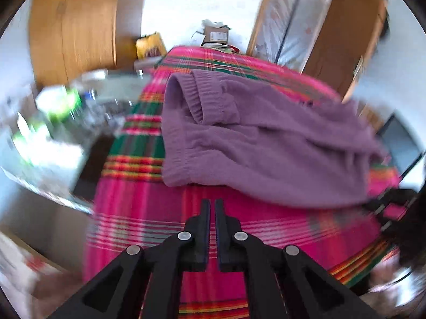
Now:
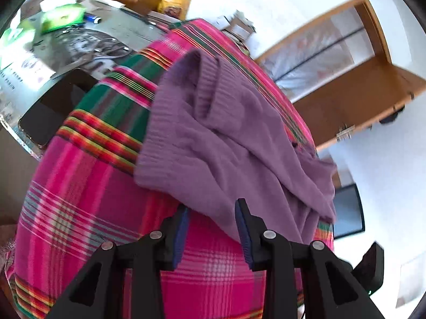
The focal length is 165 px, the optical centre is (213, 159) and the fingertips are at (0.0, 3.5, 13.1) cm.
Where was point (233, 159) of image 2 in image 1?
[245, 139]
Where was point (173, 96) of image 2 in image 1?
[175, 116]
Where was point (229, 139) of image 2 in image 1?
[236, 125]
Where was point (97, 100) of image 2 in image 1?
[122, 145]
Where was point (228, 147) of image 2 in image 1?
[237, 132]
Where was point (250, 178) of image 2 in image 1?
[271, 147]
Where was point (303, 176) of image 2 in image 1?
[326, 126]
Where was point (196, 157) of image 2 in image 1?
[207, 149]
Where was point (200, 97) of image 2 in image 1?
[192, 106]
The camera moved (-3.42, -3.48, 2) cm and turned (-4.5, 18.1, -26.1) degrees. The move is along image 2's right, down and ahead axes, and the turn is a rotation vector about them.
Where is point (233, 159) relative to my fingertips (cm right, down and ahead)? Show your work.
Same point in image 1: (245, 139)
Lens distortion: small
Without the rotation = (245, 139) rotated by (4.5, -18.1, 26.1) degrees = (203, 131)
Shift in x = 203 - 233 = -30 px
Pixels from centre = 203 - 213 = -10 px
Depth = (focal length * move right - pixels from centre * move ahead) / shift = (165 * (-3.42) - (-10) * 2) / (-30) = (-564.3 - (-20)) / (-30) = -544.3 / (-30) = 18.1 cm
Right of the camera = (x - centre x) * depth / focal length = (233 - 213) * 18.1 / 165 = 2.2 cm
Down from the camera = (y - centre y) * depth / focal length = (159 - 159) * 18.1 / 165 = 0.0 cm
From the fingertips = (right, down, depth) - fingertips = (2.2, 0.0, 18.1) - (0.0, 3.5, 13.1) = (2.2, -3.5, 5.0) cm
Between the fingers? no
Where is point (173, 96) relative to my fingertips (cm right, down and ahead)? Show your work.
Same point in image 1: (175, 116)
Lens distortion: small
Without the rotation = (175, 116) rotated by (4.5, -18.1, 26.1) degrees = (145, 69)
Shift in x = 145 - 173 = -28 px
Pixels from centre = 145 - 213 = -68 px
Depth = (focal length * move right - pixels from centre * move ahead) / shift = (165 * (-3.42) - (-68) * 2) / (-28) = (-564.3 - (-136)) / (-28) = -428.3 / (-28) = 15.3 cm
Right of the camera ≈ -4.0 cm
Down from the camera ≈ -6.3 cm
From the fingertips = (right, down, depth) - fingertips = (-4.0, -6.3, 15.3) - (0.0, 3.5, 13.1) = (-4.0, -9.8, 2.2) cm
Between the fingers? no
